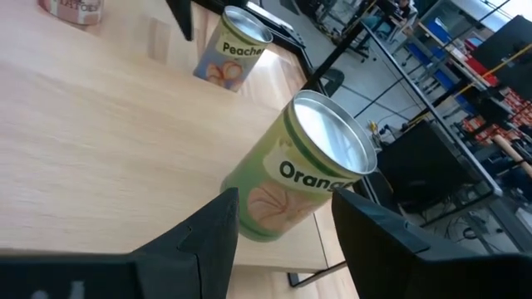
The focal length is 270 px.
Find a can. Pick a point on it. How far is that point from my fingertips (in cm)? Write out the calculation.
Where the fingertips would meet: pixel (290, 197), depth ~ 10.9 cm
Can: pixel (312, 154), depth ~ 15.0 cm
Forward = object depth - fingertip depth = 15.0 - 10.9 = 4.1 cm
Right of the fingertips ~ 1.7 cm
Down from the fingertips ~ -1.7 cm
Total distance = sqrt(forward**2 + right**2 + down**2) = sqrt(4.1**2 + 1.7**2 + (-1.7)**2) = 4.8 cm
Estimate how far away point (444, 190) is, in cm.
193.6
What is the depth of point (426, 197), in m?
2.027
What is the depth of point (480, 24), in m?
4.014
